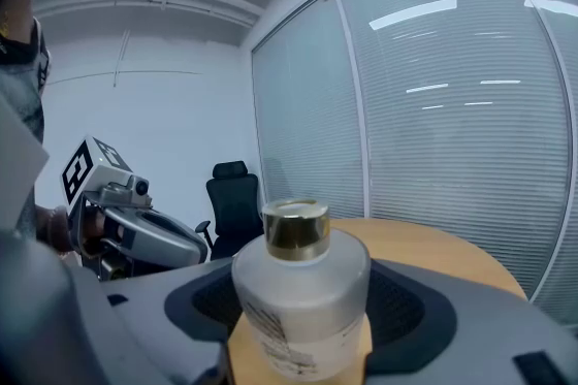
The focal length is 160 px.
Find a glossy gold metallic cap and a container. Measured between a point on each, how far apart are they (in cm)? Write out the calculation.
Glossy gold metallic cap: at (295, 226), depth: about 5.9 cm
Container: at (299, 311), depth: about 4.8 cm
Offset in the image plane: about 3.0 cm
Depth offset = 5.9 - 4.8 = 1.1 cm
Distance = sqrt(offset in the image plane^2 + depth offset^2) = sqrt(3.0^2 + 1.1^2) = 3.2 cm
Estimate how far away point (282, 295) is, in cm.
5.1
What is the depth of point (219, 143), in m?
1.49
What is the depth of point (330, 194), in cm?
105.4
